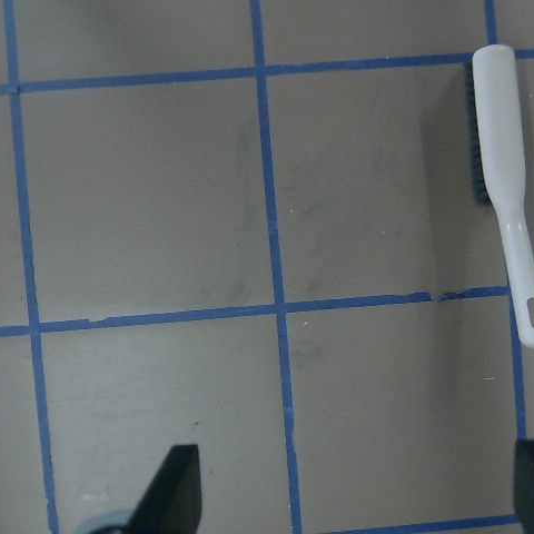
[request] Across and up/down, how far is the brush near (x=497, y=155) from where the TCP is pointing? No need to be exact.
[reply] Right by 15 cm and up by 13 cm
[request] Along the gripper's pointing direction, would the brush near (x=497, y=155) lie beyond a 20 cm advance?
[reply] Yes
